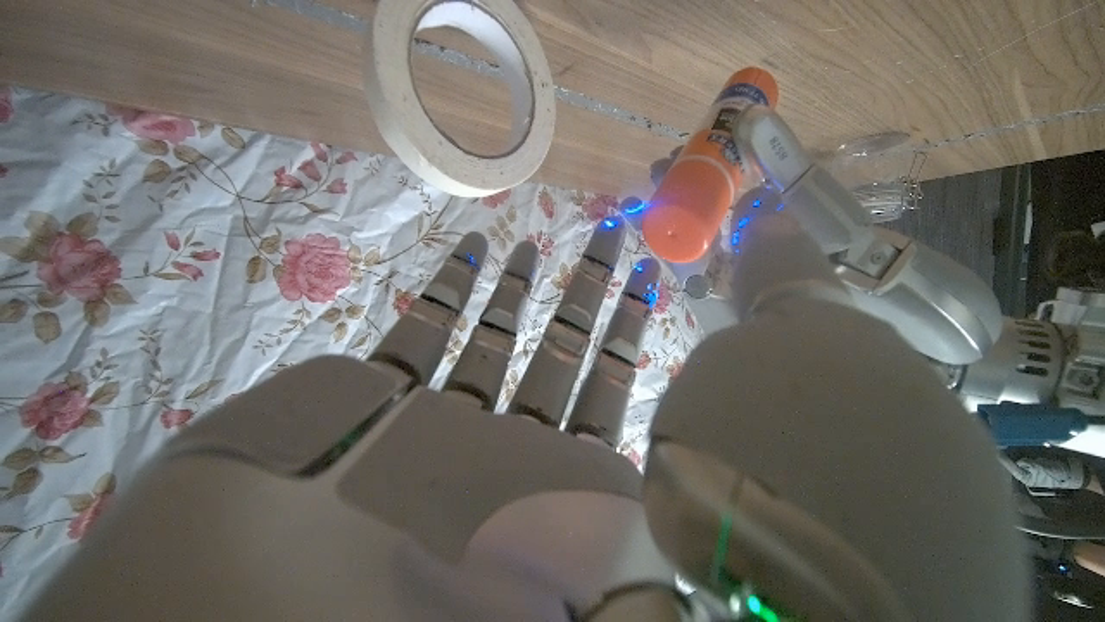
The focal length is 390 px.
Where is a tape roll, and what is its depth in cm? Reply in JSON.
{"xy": [470, 173], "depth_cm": 22.3}
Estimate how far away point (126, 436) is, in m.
0.39
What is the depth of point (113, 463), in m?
0.39
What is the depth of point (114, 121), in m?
0.37
